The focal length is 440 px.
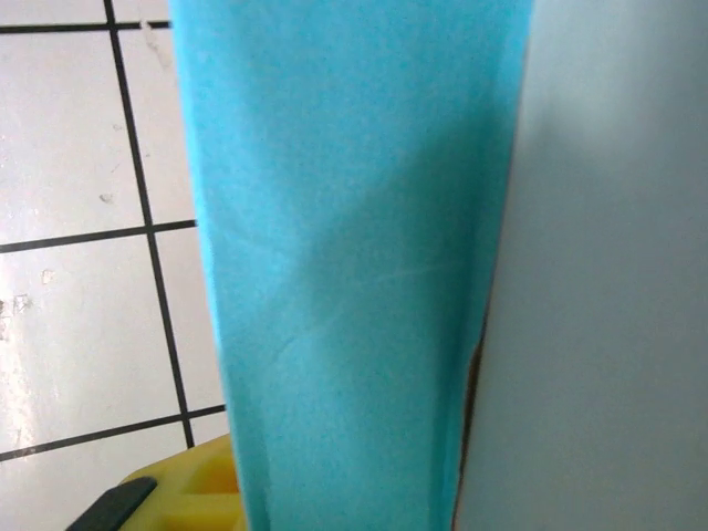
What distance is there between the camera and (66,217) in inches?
8.36

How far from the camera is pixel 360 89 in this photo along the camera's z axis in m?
0.032

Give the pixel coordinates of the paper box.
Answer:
[343,266]

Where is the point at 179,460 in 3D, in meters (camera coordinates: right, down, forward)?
(-0.028, 0.030, 0.069)

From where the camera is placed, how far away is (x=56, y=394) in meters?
0.216

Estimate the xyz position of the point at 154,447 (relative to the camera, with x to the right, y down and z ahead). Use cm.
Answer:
(-10.5, 9.3, 22.8)

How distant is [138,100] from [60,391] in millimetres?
151

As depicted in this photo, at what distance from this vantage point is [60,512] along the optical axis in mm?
220

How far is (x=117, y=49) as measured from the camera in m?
0.213

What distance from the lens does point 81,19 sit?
0.684ft

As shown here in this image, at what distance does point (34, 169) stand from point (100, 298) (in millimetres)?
68

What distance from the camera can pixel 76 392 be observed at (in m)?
0.218

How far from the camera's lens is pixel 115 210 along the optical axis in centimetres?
21.7

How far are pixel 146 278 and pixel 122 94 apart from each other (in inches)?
3.62

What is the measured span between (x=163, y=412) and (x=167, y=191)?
11.5cm
